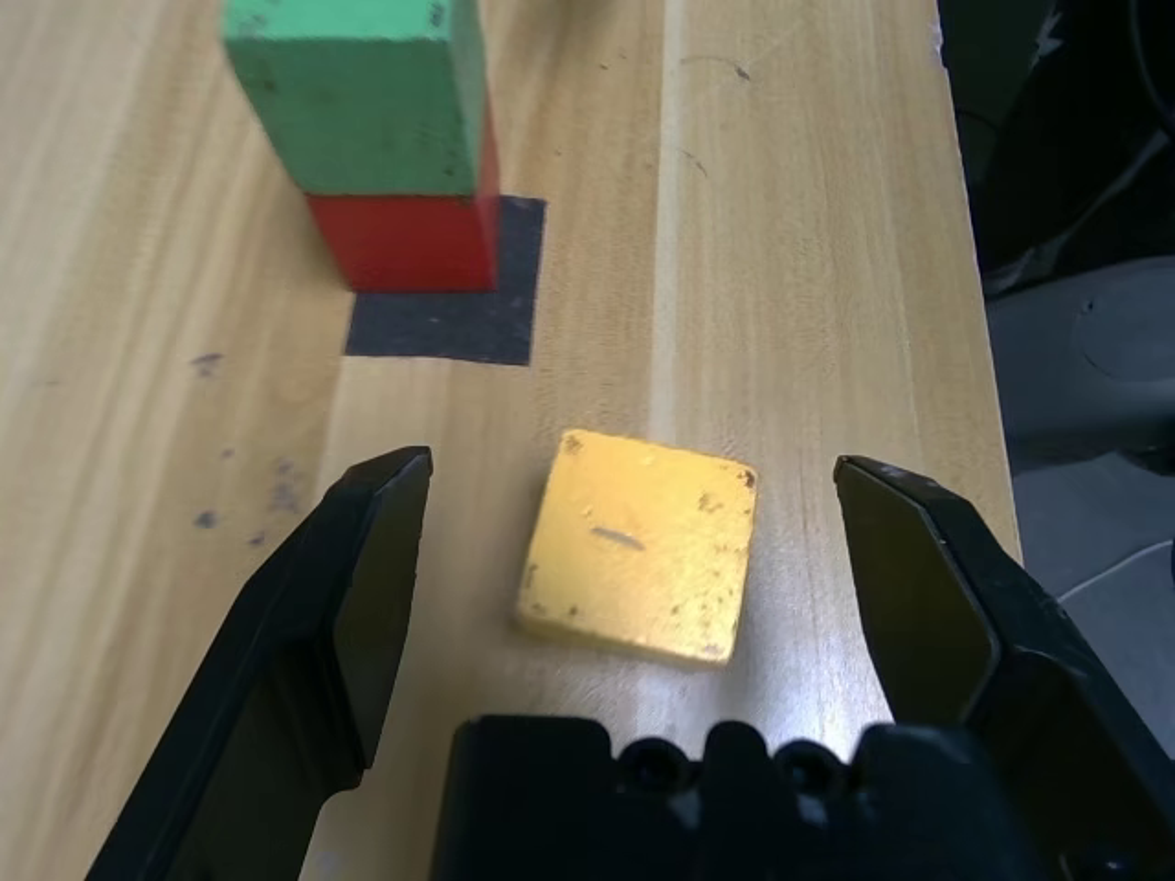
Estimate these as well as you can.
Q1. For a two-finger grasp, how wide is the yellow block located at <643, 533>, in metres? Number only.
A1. 0.038

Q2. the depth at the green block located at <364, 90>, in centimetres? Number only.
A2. 13.3

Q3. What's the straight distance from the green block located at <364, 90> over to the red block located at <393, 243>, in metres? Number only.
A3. 0.046

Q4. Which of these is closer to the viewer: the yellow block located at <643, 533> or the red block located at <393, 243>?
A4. yellow block

